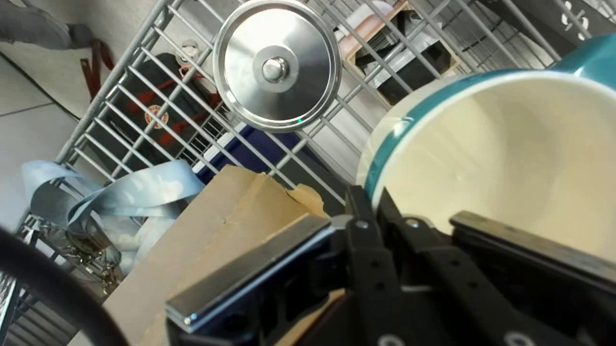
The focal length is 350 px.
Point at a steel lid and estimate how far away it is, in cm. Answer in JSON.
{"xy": [278, 69], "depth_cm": 26.6}
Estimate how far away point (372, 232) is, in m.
0.120
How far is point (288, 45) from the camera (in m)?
0.263
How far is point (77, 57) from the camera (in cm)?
105.7
